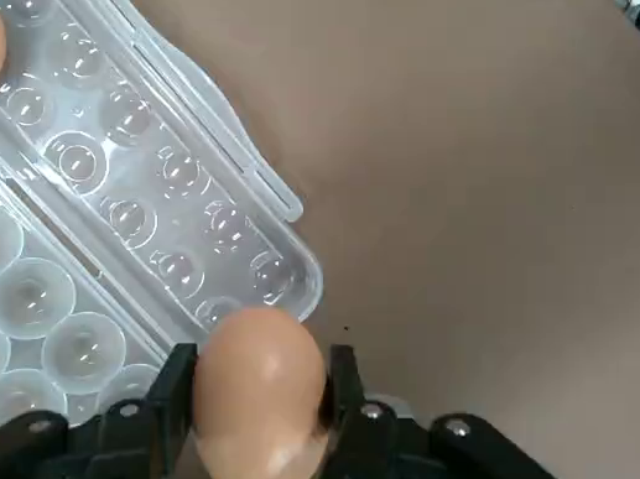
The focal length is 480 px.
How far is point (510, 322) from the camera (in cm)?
35.4
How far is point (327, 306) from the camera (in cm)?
34.0
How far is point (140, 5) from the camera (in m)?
0.308
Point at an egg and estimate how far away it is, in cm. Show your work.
Pixel: (259, 416)
Edges: (193, 404), (320, 404)
Apparent size = 320 − 193 = 127 px
True size ≈ 3.6 cm
Distance = focal length × true size ÷ apparent size = 480 × 3.6 ÷ 127 = 13.6 cm
